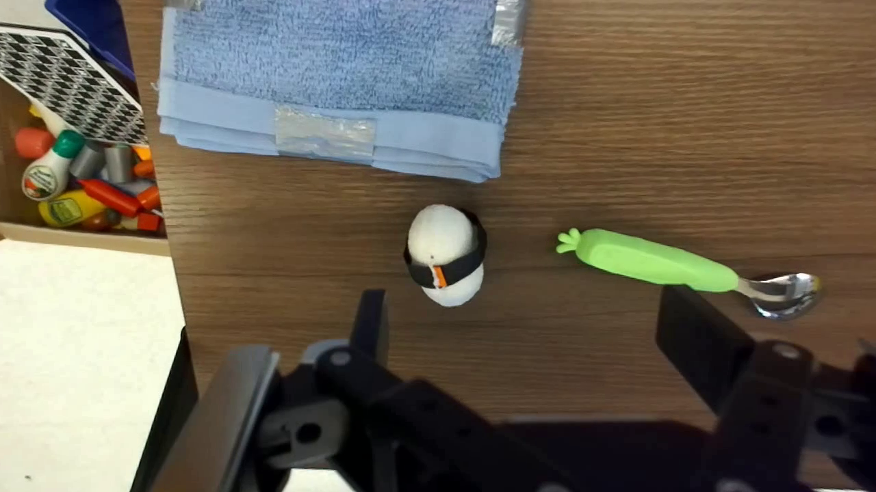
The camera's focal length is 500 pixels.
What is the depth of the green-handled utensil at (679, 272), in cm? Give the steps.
Actual size ≈ 14.3 cm
Edges: (557, 246), (814, 301)
Apparent size = √((814 - 557)² + (301 - 246)²) = 263 px
Distance from the camera = focal length · actual size / apparent size = 500 · 14.3 / 263 = 27.2 cm
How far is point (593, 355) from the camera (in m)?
0.296
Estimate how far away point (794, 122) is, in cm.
24.3
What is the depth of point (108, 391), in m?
1.206
